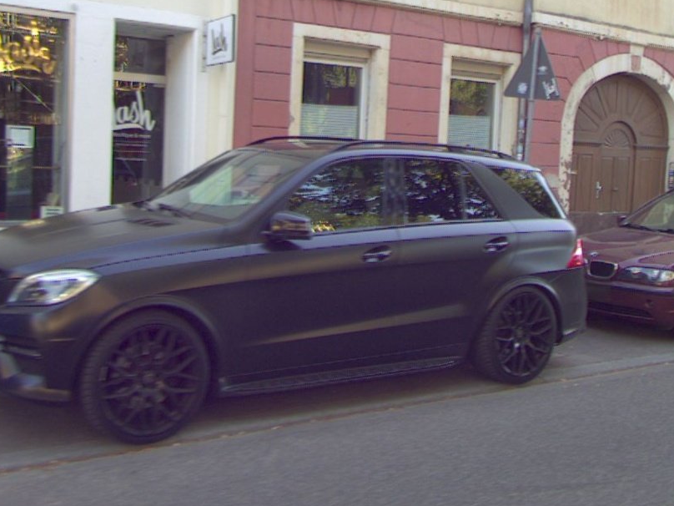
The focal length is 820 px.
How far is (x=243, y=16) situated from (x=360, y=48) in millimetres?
1927

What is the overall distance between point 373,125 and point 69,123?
4.16 metres

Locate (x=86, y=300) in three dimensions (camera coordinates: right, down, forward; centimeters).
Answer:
(-135, 24, 438)

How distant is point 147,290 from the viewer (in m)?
4.56

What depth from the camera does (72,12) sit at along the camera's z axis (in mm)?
8679

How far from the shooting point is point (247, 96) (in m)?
10.1

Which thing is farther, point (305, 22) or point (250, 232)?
point (305, 22)

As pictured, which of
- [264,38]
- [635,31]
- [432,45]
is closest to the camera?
[264,38]

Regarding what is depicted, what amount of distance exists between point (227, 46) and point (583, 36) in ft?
20.3

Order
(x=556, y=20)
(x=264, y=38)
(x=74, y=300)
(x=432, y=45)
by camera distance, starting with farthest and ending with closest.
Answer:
(x=556, y=20) > (x=432, y=45) > (x=264, y=38) > (x=74, y=300)

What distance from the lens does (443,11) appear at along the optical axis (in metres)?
11.5

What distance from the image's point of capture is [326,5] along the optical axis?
34.4 ft

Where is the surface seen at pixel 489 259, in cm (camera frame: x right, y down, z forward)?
(110, 4, 604)

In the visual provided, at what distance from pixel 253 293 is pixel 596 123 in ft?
33.0

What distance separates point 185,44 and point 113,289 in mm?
5847

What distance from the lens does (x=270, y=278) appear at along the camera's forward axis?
5056 millimetres

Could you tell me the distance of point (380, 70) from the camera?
1109 centimetres

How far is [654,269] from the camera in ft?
25.8

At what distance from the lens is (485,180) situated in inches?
241

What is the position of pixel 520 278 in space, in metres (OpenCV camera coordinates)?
(1.38, 0.18, 6.32)

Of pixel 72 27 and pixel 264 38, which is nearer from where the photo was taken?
pixel 72 27

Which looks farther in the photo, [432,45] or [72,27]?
[432,45]

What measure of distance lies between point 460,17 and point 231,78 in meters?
3.75
